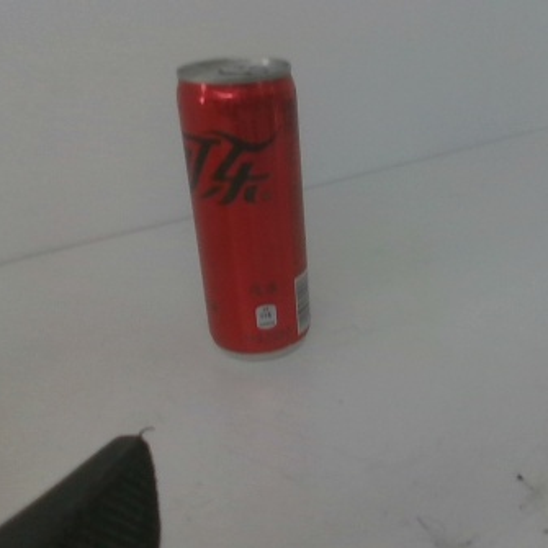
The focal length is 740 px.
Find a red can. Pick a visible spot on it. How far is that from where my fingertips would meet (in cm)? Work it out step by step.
Where the fingertips would meet: pixel (383, 476), depth ≈ 11.9 cm
Red can: pixel (238, 97), depth ≈ 32.9 cm
Forward = object depth − fingertip depth = 32.9 − 11.9 = 21.0 cm
Right of the fingertips ≈ -5.8 cm
Down from the fingertips ≈ -11.8 cm
Total distance = √(forward² + right² + down²) = √(21.0² + (-5.8)² + (-11.8)²) = 24.8 cm
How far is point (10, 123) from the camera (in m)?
0.480
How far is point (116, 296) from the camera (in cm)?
47.3
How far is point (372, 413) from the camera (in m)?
0.366
